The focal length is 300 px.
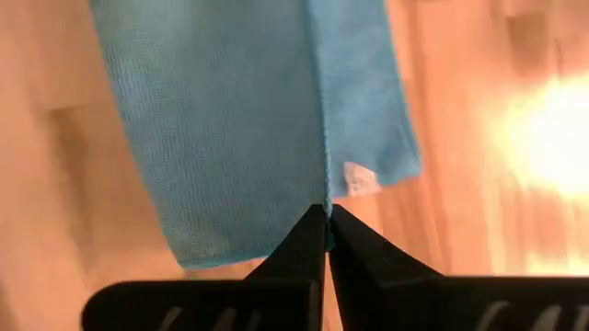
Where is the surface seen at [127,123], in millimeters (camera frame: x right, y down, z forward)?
(-97, -24, 167)

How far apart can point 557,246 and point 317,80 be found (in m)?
0.25

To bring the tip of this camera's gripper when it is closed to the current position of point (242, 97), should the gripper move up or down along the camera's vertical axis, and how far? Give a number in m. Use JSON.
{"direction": "up", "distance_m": 0.060}

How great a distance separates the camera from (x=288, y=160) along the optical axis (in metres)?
0.19

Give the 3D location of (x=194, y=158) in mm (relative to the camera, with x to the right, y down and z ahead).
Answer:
(-61, -5, 176)

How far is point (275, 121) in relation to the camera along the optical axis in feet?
0.61

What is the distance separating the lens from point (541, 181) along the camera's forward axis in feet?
0.79

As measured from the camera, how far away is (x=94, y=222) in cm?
16.7

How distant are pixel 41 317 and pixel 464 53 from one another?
0.32m

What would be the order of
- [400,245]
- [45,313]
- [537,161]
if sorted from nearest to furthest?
[45,313] < [400,245] < [537,161]

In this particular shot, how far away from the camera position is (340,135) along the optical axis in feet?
0.65

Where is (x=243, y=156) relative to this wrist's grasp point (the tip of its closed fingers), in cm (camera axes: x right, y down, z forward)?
(-4.4, -2.4, 7.2)

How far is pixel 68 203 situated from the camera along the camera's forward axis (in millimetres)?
163

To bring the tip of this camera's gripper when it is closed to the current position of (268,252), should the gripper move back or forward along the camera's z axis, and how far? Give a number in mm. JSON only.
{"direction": "forward", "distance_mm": 82}

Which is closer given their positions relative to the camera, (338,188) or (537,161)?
(338,188)

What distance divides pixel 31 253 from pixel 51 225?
0.70 inches

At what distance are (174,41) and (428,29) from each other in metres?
0.17

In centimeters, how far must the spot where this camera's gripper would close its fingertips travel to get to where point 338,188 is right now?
9.3

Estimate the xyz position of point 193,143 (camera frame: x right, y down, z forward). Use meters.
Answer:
(-0.062, -0.013, 0.175)

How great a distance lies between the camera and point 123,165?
16.8 cm

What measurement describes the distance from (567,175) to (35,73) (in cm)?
38.0

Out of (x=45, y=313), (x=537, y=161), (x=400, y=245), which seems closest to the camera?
(x=45, y=313)

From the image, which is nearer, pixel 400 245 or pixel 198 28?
pixel 198 28

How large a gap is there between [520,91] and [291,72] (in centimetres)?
18.3

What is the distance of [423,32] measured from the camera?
0.679ft

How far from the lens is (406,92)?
8.14 inches
